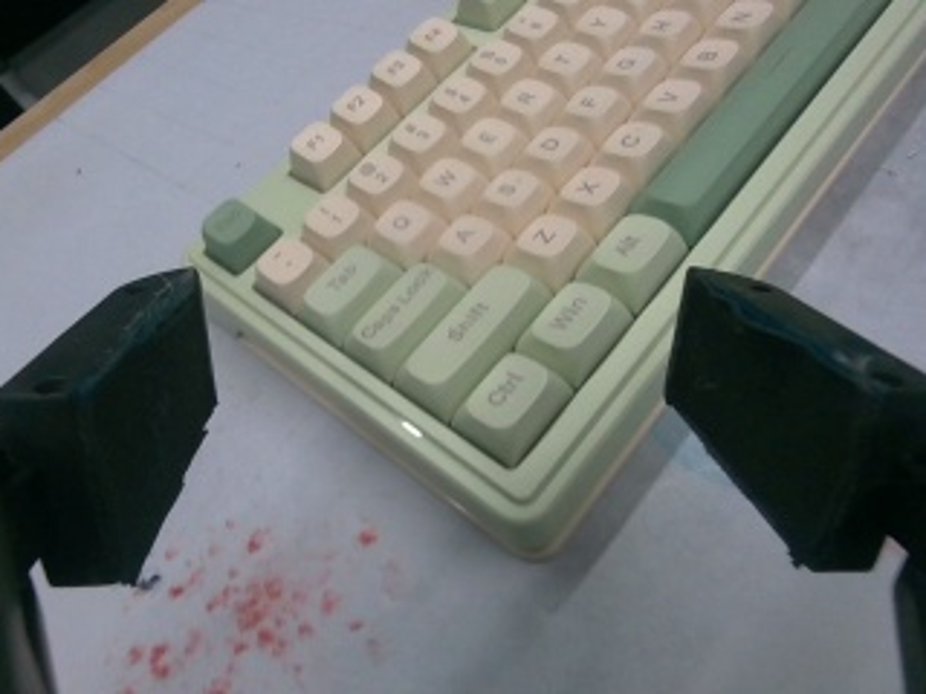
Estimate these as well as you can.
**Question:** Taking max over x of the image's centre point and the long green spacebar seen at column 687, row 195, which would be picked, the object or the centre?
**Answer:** The object

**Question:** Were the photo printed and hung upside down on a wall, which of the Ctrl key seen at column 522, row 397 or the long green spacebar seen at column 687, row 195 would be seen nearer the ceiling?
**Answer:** The Ctrl key

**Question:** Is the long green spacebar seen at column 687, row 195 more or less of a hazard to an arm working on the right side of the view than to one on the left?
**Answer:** More

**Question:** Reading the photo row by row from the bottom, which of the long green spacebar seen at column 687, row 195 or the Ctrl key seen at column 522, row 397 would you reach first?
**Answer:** The Ctrl key

